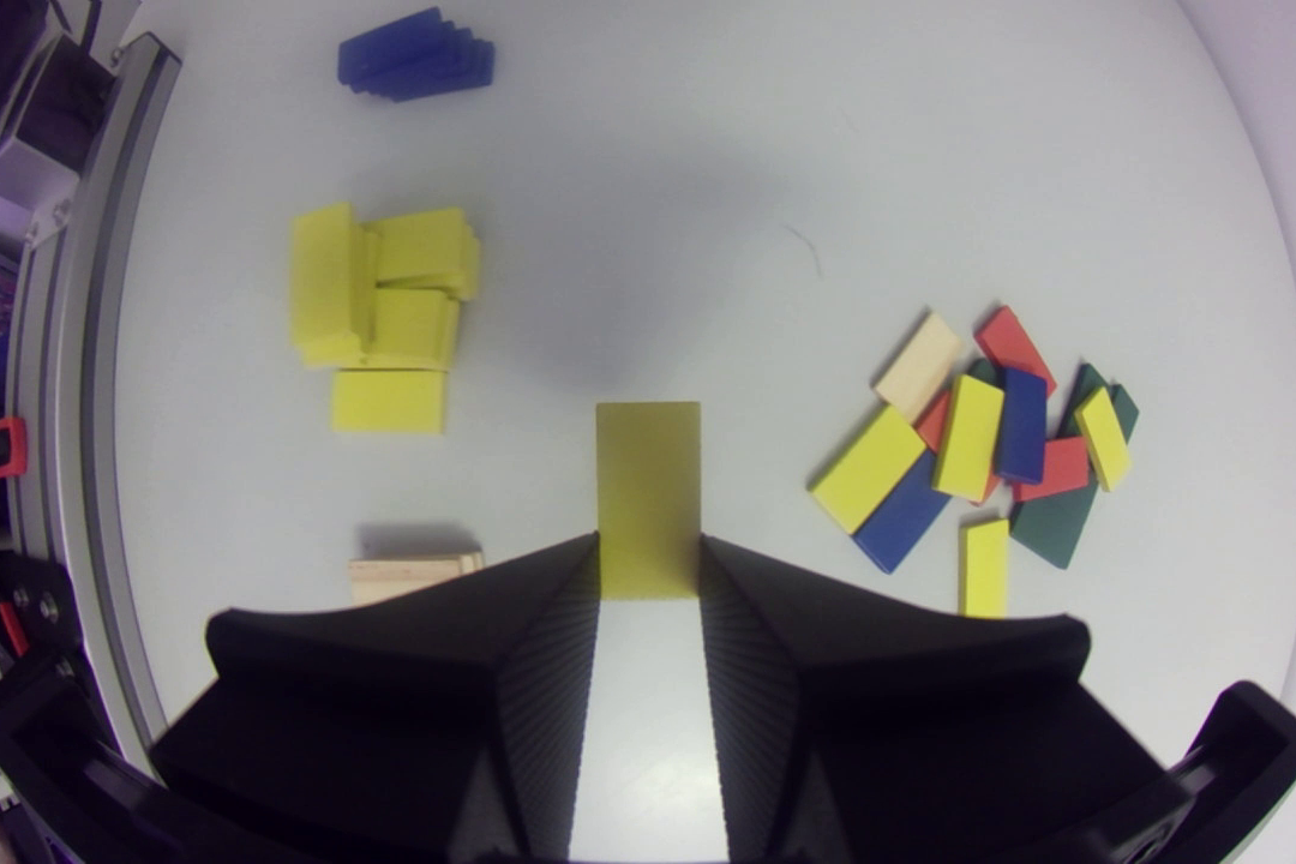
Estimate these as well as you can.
How wide must the gripper open to fit around the yellow brick located at column 648, row 430?
1. 0.012 meters 2. 0.023 meters 3. 0.086 meters 4. 0.045 meters
2. 0.023 meters

Tell me how far into the scene the yellow brick located at column 648, row 430 sits, measured from the camera.
1. 0.067 meters 2. 0.124 meters 3. 0.036 meters
2. 0.124 meters

how long is the yellow brick located at column 648, row 430 actually, not in the image
1. 0.046 meters 2. 0.026 meters
1. 0.046 meters

